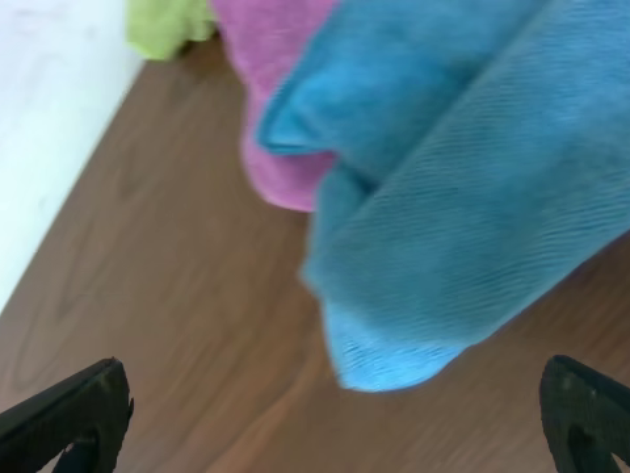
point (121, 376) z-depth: 96 mm
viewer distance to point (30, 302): 456 mm
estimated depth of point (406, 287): 158 mm
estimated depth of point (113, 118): 423 mm
